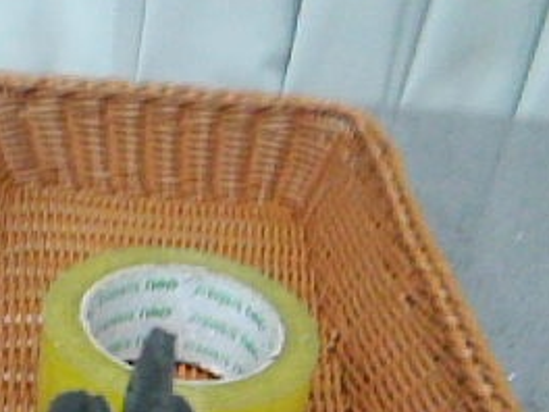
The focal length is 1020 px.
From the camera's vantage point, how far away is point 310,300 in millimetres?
533

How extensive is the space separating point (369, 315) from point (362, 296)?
14 millimetres

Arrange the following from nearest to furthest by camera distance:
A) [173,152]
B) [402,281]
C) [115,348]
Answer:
[115,348] → [402,281] → [173,152]

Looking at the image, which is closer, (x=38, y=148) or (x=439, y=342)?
(x=439, y=342)

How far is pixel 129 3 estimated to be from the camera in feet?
2.455

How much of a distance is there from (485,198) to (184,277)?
325 mm

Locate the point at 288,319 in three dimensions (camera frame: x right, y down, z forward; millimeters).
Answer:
(5, 46, 415)

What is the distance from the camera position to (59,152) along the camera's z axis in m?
0.591

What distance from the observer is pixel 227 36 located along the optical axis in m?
0.773

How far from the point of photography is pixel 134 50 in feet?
2.526

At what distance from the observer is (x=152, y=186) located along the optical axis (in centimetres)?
60.4

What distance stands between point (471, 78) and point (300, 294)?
1.173 feet

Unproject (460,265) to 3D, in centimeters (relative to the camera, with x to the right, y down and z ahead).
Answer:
(10.7, 3.5, 61.8)

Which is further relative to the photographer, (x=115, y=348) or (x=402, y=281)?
(x=402, y=281)

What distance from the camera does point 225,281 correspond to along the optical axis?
43.4cm

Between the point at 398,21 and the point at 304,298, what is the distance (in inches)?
12.79

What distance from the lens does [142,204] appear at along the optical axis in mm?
592

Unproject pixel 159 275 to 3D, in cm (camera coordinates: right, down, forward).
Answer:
(-4.9, 3.0, 43.4)

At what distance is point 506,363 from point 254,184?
17.6 cm

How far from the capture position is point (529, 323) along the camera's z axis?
571mm

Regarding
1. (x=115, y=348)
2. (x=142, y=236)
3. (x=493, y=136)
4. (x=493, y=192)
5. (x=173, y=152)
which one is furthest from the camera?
(x=493, y=136)

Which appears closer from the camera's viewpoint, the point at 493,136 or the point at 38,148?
the point at 38,148

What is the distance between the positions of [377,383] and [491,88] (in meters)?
0.442
